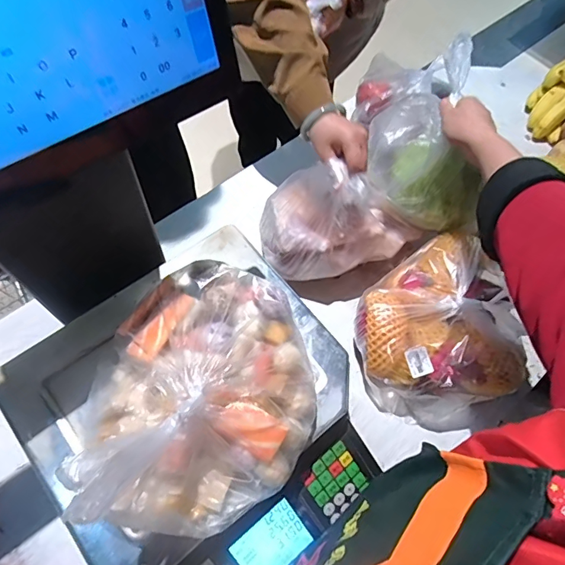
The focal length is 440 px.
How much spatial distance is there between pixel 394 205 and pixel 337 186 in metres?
0.13

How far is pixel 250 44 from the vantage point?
0.65 metres

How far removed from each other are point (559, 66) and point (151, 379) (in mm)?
973

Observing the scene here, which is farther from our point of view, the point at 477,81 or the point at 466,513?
the point at 477,81

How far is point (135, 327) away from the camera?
483 millimetres

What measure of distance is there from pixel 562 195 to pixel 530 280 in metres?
0.11

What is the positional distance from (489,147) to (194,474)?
0.50 m

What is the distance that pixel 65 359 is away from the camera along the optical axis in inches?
20.21

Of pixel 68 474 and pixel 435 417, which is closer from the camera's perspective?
pixel 68 474

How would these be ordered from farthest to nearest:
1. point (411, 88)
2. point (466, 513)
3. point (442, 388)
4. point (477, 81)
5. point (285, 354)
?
point (477, 81) → point (411, 88) → point (442, 388) → point (285, 354) → point (466, 513)

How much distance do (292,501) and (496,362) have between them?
336 mm

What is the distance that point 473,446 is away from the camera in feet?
1.19

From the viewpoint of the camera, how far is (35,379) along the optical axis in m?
0.50

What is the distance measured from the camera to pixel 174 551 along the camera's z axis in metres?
0.43

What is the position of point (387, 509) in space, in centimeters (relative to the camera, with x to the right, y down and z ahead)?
(8.4, 18.3, 35.8)

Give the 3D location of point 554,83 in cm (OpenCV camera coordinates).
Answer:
(54.9, -40.3, 89.6)

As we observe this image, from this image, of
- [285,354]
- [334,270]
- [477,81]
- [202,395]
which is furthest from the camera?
[477,81]

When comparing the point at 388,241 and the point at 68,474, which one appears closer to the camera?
the point at 68,474

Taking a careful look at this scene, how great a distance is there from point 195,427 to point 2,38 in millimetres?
332

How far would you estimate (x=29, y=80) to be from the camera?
0.30 metres

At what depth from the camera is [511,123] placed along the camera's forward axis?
962mm

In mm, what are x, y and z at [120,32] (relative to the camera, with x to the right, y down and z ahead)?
(-116, -179, 319)

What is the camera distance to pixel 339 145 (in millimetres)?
611
